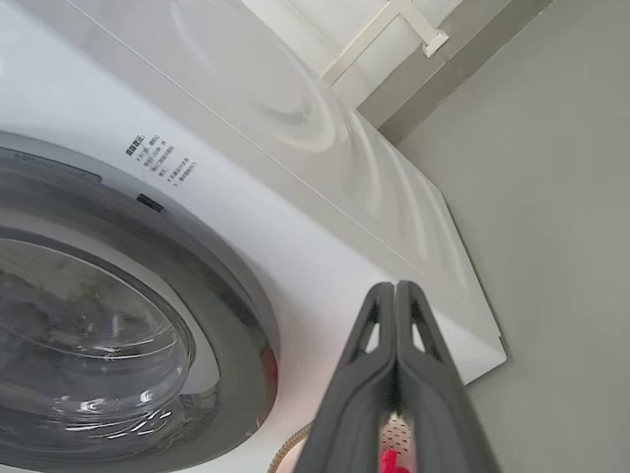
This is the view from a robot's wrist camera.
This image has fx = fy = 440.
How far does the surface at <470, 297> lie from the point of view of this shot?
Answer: 23.2 inches
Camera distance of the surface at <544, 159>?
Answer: 28.8 inches
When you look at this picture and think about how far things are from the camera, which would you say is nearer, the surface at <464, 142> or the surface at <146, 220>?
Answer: The surface at <146, 220>
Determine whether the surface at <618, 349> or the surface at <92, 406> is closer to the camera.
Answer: The surface at <618, 349>
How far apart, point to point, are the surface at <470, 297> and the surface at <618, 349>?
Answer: 7.7 inches
